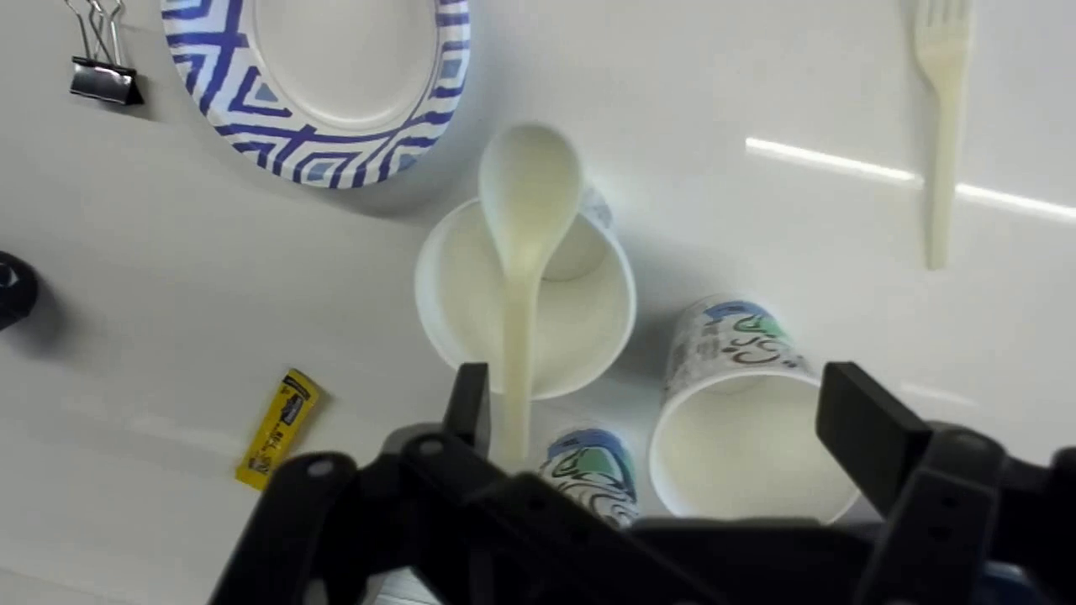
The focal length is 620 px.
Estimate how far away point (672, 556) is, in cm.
8.3
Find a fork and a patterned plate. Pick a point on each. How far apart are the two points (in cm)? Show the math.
Fork: at (942, 108), depth ≈ 29.2 cm
Patterned plate: at (209, 50), depth ≈ 30.8 cm
Gap in the image plane ≈ 35.7 cm
Depth gap = 30.8 - 29.2 = 1.6 cm
Straight-line distance = √(gap in the image plane² + depth gap²) = √(35.7² + 1.6²) = 35.7 cm
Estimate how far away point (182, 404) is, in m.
0.44
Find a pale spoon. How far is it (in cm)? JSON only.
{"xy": [519, 278], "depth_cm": 22.3}
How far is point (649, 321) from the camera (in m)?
0.36
